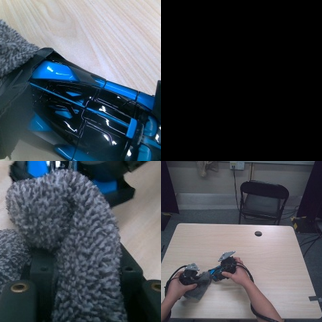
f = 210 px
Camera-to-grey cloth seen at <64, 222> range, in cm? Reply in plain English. I'd estimate 7.8 cm.
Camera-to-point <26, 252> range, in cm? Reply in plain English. I'd estimate 8.4 cm.
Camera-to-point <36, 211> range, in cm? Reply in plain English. I'd estimate 7.6 cm.
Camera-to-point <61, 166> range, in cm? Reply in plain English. I'd estimate 11.6 cm.
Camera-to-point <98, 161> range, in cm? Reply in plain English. I'd estimate 10.3 cm.
